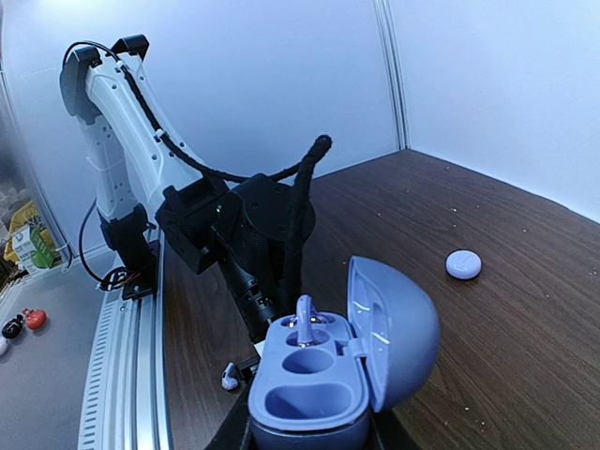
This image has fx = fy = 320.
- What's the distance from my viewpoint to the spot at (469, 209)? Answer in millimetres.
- 526mm.
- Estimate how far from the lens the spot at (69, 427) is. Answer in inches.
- 10.4in.
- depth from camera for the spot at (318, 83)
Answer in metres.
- 0.775m.
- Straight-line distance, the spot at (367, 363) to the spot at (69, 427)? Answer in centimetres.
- 42.2cm.
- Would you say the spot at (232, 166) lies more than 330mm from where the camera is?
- Yes.
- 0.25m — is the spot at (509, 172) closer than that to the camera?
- No.
